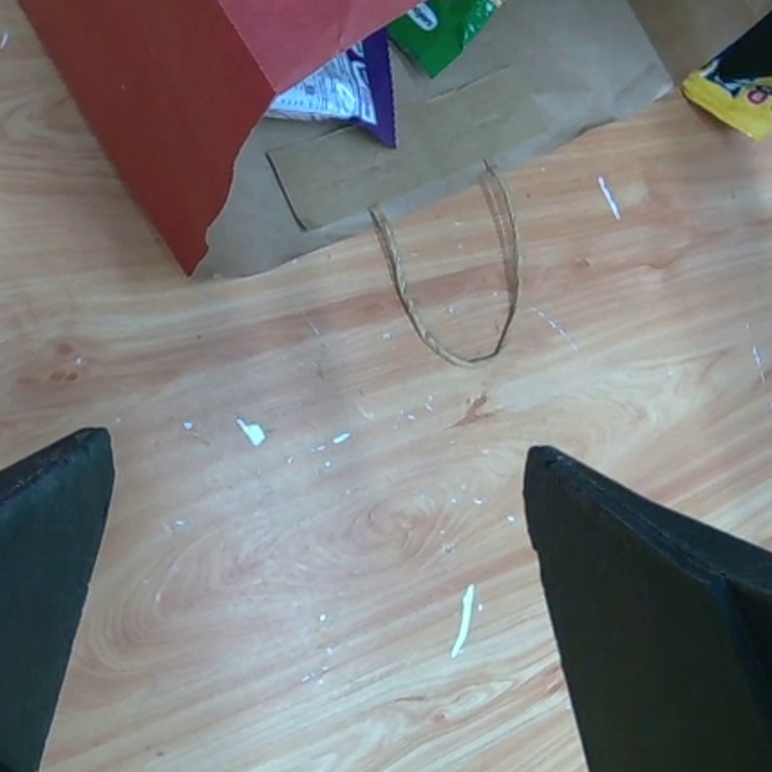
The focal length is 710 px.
Q: Quick sanity check: is the red paper bag @ (201, 33) closer than 25 centimetres to the end effector tips? (yes/no)
A: yes
